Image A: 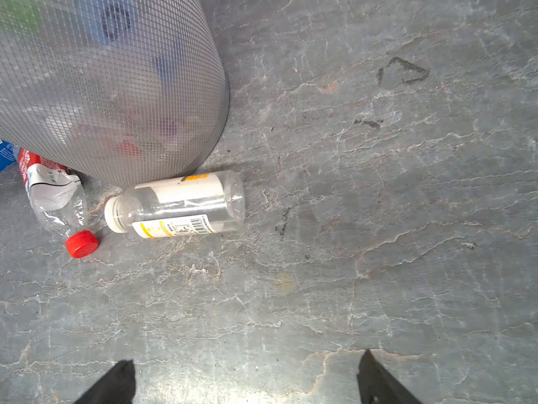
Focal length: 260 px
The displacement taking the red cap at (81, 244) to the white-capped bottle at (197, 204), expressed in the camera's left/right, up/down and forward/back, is 15.0 cm to the right, 4.0 cm up and 6.3 cm back.
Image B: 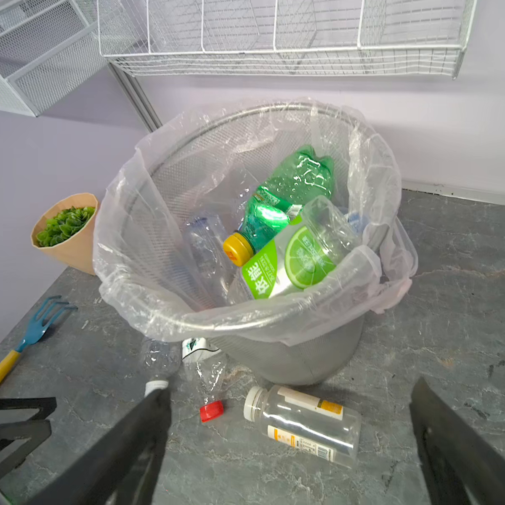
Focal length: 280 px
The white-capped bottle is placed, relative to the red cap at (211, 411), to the right in this shot.
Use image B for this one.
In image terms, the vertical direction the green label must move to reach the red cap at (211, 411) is down.
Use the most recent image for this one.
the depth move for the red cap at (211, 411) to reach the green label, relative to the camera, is closer
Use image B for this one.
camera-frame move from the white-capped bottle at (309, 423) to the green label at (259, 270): 5.0 cm to the left, 18.4 cm up and 10.0 cm back
